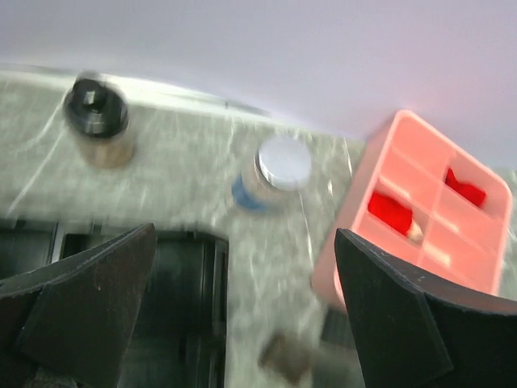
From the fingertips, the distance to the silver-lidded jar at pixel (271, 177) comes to 16 centimeters.
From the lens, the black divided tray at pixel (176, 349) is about 30 centimeters away.
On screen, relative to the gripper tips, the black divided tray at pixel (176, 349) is lower.
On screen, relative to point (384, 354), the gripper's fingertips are higher.
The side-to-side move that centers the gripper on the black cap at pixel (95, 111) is 15 centimeters left.
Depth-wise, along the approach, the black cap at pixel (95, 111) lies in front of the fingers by 17 centimeters.
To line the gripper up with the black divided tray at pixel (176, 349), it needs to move 7 centimeters left.
